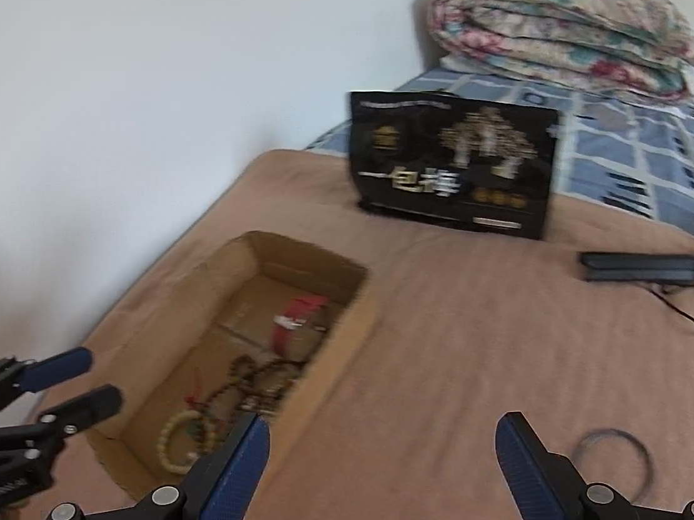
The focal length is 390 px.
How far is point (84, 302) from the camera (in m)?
0.402
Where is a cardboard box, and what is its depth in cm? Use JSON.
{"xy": [218, 316], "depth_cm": 38.3}
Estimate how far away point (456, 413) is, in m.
0.294
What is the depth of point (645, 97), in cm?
70.3
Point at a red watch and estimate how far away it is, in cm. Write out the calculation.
Pixel: (302, 308)
Endpoints: (272, 351), (312, 295)
Apparent size = √((312 - 272)² + (351 - 295)²) = 69 px
Physical size ≈ 5.6 cm
Depth = focal length × physical size / apparent size = 390 × 5.6 / 69 = 31.7 cm
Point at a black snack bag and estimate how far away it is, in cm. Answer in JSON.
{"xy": [437, 159], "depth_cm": 39.3}
